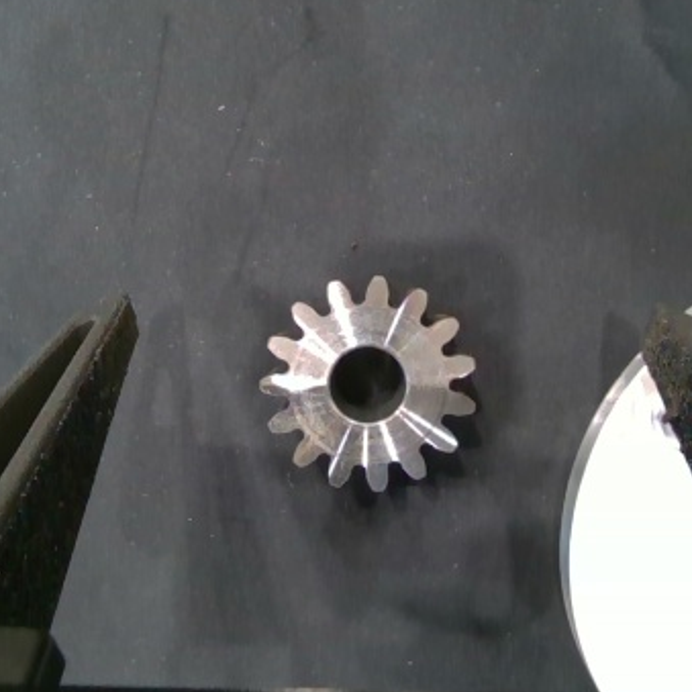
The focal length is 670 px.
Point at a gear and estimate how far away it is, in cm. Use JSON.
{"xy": [368, 378], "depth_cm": 14.0}
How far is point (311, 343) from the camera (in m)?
0.132
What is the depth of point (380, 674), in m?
0.161
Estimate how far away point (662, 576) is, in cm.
15.1
